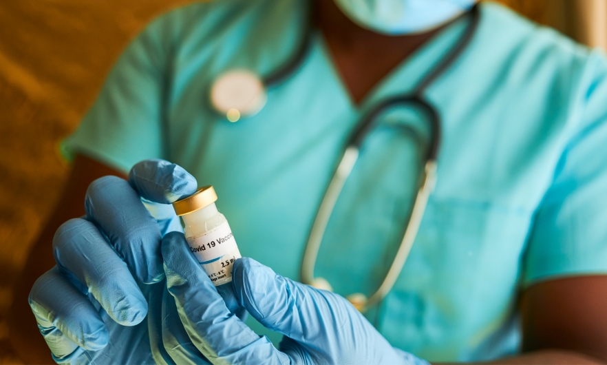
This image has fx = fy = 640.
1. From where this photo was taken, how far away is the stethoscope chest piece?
47.4 cm
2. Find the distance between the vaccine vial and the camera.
30.0 cm
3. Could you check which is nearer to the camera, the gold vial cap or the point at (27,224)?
the gold vial cap
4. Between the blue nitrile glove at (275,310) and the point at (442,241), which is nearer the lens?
the blue nitrile glove at (275,310)
